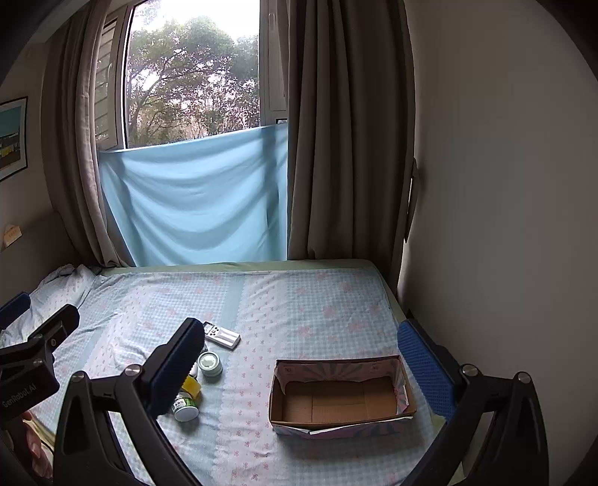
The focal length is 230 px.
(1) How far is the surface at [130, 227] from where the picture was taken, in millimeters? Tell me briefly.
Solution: I'd say 1182 millimeters.
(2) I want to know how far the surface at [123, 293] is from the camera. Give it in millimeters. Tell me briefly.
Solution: The surface at [123, 293] sits about 864 millimeters away.
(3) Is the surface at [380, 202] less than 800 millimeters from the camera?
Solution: No.
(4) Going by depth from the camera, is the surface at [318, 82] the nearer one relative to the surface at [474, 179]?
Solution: No.
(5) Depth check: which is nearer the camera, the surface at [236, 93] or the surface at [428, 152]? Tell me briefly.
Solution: It's the surface at [428, 152].
